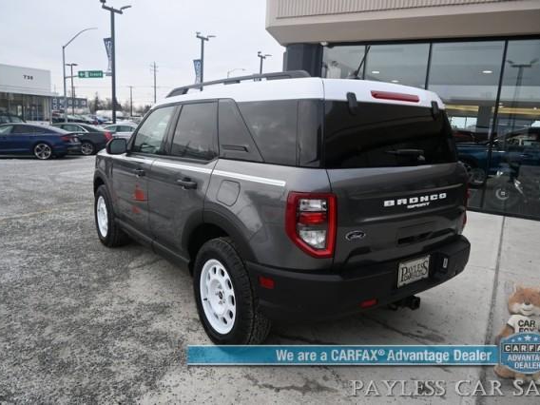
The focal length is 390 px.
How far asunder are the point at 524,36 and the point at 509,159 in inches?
92.5

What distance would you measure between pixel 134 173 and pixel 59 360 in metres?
1.86

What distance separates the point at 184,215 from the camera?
3.10 m

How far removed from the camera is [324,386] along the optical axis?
8.09ft

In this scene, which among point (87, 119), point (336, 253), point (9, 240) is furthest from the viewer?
point (87, 119)

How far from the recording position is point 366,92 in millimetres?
2463

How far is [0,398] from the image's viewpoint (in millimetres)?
2312

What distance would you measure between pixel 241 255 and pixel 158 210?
132 cm

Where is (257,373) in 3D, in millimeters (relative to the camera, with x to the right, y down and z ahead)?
(-83, 1117, 2585)

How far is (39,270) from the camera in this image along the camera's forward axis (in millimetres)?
4215

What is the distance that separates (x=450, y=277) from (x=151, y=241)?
2608 mm

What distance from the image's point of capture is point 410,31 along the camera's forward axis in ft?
25.6

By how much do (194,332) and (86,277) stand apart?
1.65 m

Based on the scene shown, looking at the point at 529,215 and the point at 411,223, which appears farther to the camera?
the point at 529,215

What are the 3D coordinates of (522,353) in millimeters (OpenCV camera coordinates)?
(1685, 1006, 2589)

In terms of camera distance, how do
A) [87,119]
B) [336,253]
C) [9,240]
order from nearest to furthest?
1. [336,253]
2. [9,240]
3. [87,119]

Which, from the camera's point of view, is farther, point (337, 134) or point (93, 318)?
point (93, 318)

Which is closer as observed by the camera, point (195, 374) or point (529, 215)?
point (195, 374)

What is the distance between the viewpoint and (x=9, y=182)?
954 centimetres

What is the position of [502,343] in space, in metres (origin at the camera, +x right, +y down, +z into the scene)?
(1.55, 0.94, 2.59)

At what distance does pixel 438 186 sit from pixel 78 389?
2.66 m

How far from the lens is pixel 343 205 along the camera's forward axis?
221 cm

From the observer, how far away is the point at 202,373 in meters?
2.58
